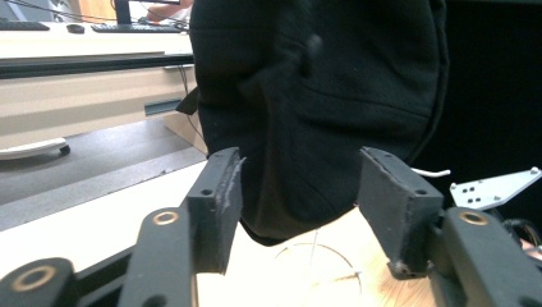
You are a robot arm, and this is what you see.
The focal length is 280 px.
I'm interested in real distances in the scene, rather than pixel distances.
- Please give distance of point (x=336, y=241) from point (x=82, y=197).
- 51.4in
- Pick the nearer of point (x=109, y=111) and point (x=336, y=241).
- point (x=336, y=241)
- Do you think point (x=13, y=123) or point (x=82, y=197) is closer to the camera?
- point (x=13, y=123)
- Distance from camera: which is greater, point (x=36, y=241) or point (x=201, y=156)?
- point (x=201, y=156)
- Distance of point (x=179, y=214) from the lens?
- 2.6in
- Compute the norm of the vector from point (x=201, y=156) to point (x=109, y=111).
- 23.2in
